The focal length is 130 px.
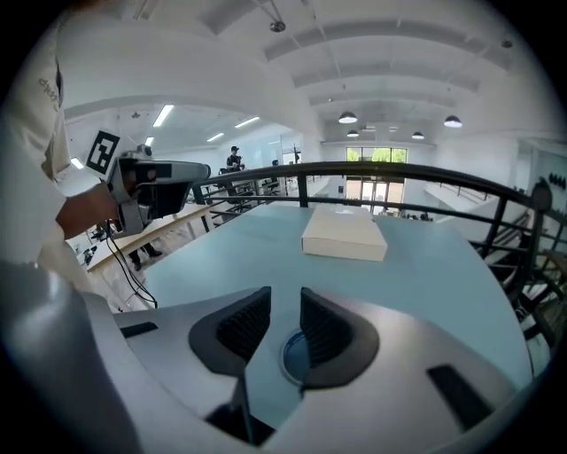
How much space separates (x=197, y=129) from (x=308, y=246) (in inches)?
293.04

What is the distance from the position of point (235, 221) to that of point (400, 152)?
7871 mm

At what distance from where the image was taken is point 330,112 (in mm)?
4735

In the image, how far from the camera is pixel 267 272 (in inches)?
14.14

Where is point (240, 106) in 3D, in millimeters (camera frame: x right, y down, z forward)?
(-844, -2207, 1977)

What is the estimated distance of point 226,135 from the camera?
5.341 meters

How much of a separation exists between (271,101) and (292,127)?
1.203 m

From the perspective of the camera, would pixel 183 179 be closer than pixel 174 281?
Yes

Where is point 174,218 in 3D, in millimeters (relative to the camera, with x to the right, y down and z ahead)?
(-987, -48, 989)

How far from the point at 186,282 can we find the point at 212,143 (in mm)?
7845

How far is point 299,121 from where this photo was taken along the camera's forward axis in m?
3.871

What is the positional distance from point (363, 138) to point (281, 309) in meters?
7.567

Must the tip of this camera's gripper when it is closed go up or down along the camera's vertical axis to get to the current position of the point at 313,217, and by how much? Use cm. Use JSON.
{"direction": "up", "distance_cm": 7.7}

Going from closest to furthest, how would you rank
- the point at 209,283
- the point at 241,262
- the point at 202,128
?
the point at 209,283 → the point at 241,262 → the point at 202,128

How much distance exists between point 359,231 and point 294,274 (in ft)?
0.765

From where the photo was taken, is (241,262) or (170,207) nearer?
(170,207)

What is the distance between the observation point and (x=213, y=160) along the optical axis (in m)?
6.394

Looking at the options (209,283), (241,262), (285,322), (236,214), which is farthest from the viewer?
(236,214)

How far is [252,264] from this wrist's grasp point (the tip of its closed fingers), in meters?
0.311

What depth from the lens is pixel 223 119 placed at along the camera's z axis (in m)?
4.429

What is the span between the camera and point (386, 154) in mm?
5202

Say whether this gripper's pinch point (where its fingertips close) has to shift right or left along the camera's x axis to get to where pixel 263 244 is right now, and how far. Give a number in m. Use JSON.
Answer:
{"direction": "left", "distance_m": 0.074}

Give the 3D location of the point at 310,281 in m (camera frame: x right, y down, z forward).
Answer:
(0.062, 0.143, 0.315)

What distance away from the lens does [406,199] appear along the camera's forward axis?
216.82 inches

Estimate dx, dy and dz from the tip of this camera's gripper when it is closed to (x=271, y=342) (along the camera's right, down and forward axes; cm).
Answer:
(-1.8, 15.9, 8.6)

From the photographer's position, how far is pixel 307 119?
14.115 ft
